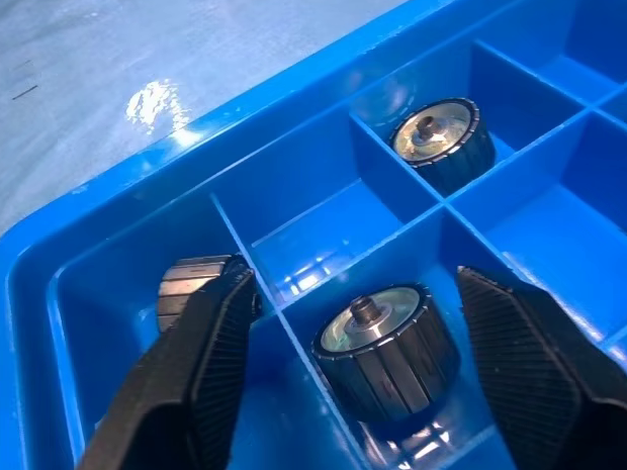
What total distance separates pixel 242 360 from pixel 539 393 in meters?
0.06

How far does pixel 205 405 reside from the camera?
6.5cm

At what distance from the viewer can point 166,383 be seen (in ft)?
0.20

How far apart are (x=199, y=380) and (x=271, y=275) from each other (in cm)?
9.3

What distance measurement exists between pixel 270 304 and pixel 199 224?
0.150ft

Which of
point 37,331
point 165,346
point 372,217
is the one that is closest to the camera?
point 165,346

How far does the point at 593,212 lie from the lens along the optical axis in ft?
0.47

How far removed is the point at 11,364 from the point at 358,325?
8.8 cm

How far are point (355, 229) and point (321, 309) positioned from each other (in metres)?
0.04

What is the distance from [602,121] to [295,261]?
0.11m

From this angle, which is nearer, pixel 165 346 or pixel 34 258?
pixel 165 346

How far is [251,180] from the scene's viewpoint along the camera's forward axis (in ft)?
0.47

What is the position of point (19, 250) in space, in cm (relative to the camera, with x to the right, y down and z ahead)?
(-8.5, 0.4, 11.3)

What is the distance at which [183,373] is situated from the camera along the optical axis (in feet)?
0.21

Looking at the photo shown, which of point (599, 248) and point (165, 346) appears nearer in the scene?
point (165, 346)

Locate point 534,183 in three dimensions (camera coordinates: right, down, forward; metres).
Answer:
(0.078, -0.018, 0.141)

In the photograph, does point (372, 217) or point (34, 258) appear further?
point (372, 217)

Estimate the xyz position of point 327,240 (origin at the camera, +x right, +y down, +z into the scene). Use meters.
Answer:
(0.005, 0.002, 0.158)

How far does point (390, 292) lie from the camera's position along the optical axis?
12.3 centimetres

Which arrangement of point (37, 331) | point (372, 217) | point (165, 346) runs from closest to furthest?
point (165, 346) < point (37, 331) < point (372, 217)

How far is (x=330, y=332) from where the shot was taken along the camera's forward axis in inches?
4.72

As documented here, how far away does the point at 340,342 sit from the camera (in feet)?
0.38

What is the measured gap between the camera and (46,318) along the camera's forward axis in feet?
0.36
